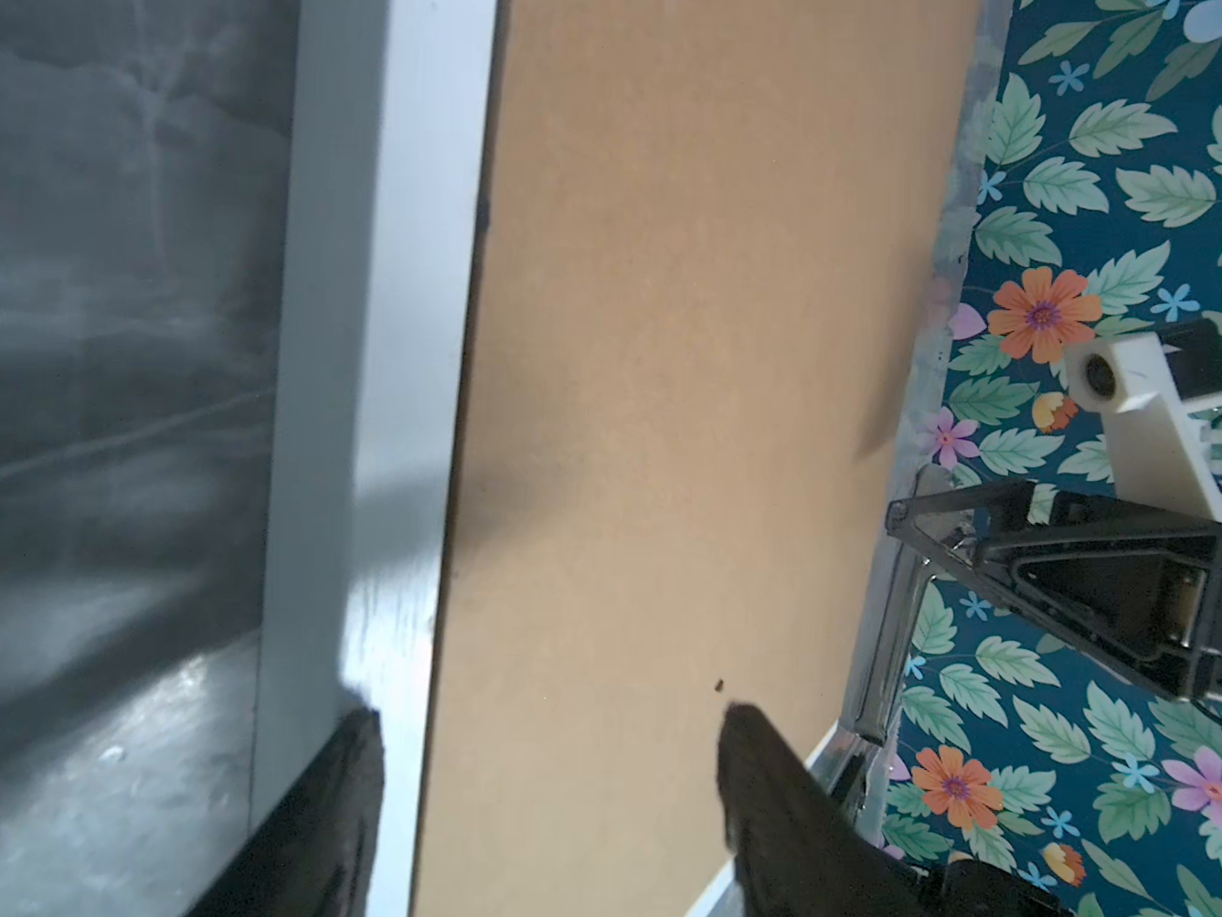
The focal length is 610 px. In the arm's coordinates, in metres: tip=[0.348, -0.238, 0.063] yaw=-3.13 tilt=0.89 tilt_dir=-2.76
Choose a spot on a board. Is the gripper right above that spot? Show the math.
Board: at (714, 218)
Going straight down, the gripper lands at: (421, 661)
Offset right in the picture: about 0.071 m
Offset up in the picture: about 0.079 m
Picture right, in the arm's axes = (cos(yaw), sin(yaw)) = (cos(-3.13), sin(-3.13)) = (-1.000, -0.012)
Picture up, in the arm's axes = (-sin(yaw), cos(yaw)) = (0.012, -1.000)
Move = offset right * picture right + offset up * picture up = 0.071 * (-1.000, -0.012) + 0.079 * (0.012, -1.000) = (-0.070, -0.080) m
Target = tip + move = (0.348, -0.238) + (-0.070, -0.080) = (0.278, -0.318) m
Distance to move = sqrt((-0.070)^2 + (-0.080)^2) = 0.106 m
Lined up (within 0.02 m)? 0.106 >= 0.02, so no
